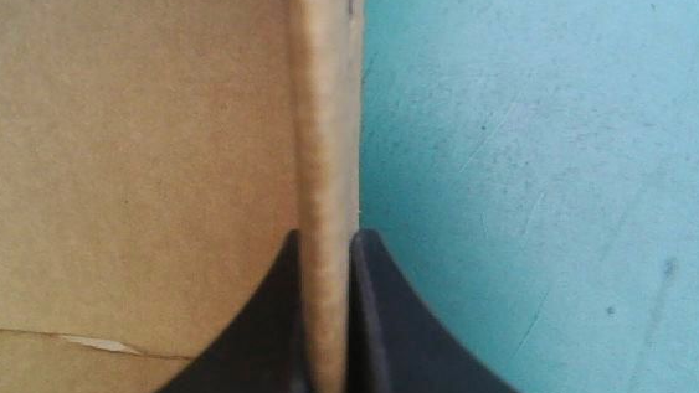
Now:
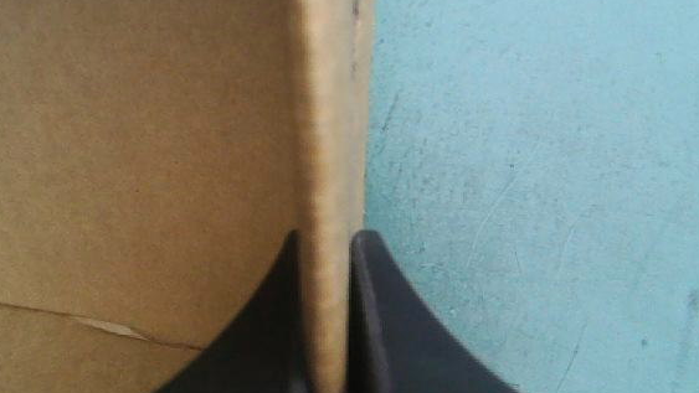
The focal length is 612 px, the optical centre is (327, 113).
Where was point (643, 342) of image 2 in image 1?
[610, 310]
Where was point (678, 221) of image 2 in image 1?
[659, 186]
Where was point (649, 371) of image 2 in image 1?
[615, 340]
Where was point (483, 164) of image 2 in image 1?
[454, 126]
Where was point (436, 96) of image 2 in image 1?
[411, 58]
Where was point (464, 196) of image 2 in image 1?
[433, 158]
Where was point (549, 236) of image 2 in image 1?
[517, 199]
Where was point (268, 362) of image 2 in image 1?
on the gripper
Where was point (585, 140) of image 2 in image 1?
[563, 101]
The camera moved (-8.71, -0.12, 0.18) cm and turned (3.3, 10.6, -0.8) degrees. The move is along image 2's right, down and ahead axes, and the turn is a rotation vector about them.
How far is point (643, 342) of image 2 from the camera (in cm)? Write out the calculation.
Match in image 1: (610, 310)
Lens distortion: small
Corrected for the turn = (610, 310) rotated by (-3.3, -10.6, 0.8) degrees = (483, 339)
Parallax in x = 483 - 643 = -160 px
Pixels from centre = 483 - 327 = 156 px
Depth = (focal length * move right - pixels from centre * move ahead) / parallax = (612 * (-8.71) - 156 * 0.18) / (-160) = (-5330.52 - 28.08) / (-160) = -5358.6 / (-160) = 33.5 cm
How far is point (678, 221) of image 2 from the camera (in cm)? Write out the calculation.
Match in image 1: (659, 186)
Lens distortion: small
Corrected for the turn = (659, 186) rotated by (-3.3, -10.6, 0.8) degrees = (525, 219)
Parallax in x = 525 - 678 = -153 px
Pixels from centre = 525 - 327 = 198 px
Depth = (focal length * move right - pixels from centre * move ahead) / parallax = (612 * (-8.71) - 198 * 0.18) / (-153) = (-5330.52 - 35.64) / (-153) = -5366.16 / (-153) = 35.1 cm
